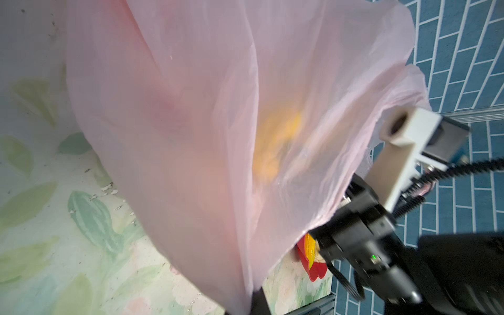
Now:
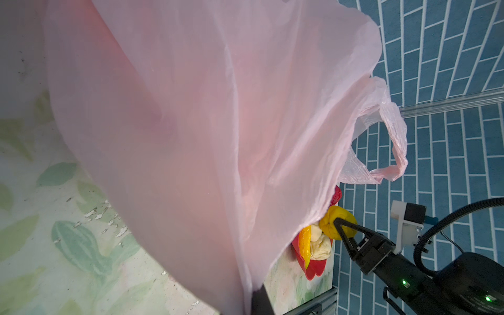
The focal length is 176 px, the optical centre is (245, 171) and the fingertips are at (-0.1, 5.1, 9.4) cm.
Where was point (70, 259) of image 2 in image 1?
[84, 232]
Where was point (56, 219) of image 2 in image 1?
[73, 189]
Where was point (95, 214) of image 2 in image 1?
[111, 189]
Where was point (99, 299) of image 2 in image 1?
[109, 277]
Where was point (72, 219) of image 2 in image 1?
[89, 190]
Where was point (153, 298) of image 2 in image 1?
[161, 282]
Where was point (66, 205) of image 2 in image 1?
[84, 175]
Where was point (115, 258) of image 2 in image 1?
[127, 237]
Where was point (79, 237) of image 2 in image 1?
[94, 210]
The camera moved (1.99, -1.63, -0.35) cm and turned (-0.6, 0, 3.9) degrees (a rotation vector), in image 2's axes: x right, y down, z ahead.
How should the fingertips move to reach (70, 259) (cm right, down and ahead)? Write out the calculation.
Match in image 1: (84, 232)
Lens distortion: small
With the camera's turn undone = (84, 232) rotated by (0.6, 0, -3.9) degrees = (89, 241)
Disparity in x = 89 - 70 = 19 px
Pixels from centre = 89 - 245 = -156 px
Depth = (focal length * move right - pixels from centre * move ahead) / disparity = (176 * 1.99 - (-156) * (-0.35)) / 19 = (350.24 - 54.6) / 19 = 295.64 / 19 = 15.6 cm
Right of the camera ~ -15.5 cm
Down from the camera ~ 7.1 cm
From the fingertips = (right, down, depth) - fingertips = (-15.5, 7.1, 15.6) - (-0.1, 5.1, 9.4) = (-15.4, 2.0, 6.2) cm
Is that point where the fingertips would close? no
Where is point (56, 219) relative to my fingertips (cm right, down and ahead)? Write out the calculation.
Match in image 1: (73, 189)
Lens distortion: small, but non-square pixels can throw off triangulation
Estimated depth ~ 15.1 cm
Right of the camera ~ -16.2 cm
Down from the camera ~ 3.7 cm
From the fingertips = (right, down, depth) - fingertips = (-16.2, 3.7, 15.1) - (-0.1, 5.1, 9.4) = (-16.1, -1.4, 5.7) cm
Is that point where the fingertips would close? no
